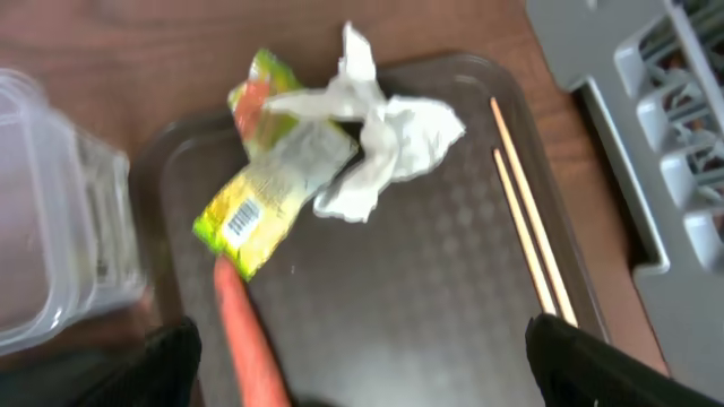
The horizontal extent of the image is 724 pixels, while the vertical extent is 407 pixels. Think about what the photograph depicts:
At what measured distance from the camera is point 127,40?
28.8 centimetres

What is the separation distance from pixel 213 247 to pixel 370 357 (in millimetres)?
137

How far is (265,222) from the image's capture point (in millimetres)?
249

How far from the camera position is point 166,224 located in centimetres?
26.6

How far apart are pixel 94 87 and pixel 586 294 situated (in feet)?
1.339

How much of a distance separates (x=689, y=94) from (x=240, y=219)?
0.954 feet

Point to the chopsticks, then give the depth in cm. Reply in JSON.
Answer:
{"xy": [524, 227], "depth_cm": 27.9}

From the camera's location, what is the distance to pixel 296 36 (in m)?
0.297

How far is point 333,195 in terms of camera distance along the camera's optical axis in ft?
0.850

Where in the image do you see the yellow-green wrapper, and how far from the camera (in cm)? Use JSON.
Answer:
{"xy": [272, 185], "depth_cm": 25.0}

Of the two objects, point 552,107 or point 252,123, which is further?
point 552,107

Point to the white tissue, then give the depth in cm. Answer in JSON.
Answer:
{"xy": [389, 147], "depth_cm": 22.1}

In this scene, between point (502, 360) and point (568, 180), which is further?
point (568, 180)

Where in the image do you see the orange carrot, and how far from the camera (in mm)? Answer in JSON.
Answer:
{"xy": [250, 338], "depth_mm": 237}

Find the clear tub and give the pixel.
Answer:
(57, 249)

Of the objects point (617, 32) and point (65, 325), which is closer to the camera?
point (65, 325)

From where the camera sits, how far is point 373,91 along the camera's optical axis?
0.250 meters

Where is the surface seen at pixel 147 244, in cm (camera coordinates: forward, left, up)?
(25.6, 15.2, -2.9)

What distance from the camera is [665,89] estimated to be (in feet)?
0.744

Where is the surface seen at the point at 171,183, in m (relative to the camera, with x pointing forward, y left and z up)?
(0.270, 0.143, 0.015)

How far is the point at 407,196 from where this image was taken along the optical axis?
0.917ft

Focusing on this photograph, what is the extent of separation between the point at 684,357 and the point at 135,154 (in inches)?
16.87
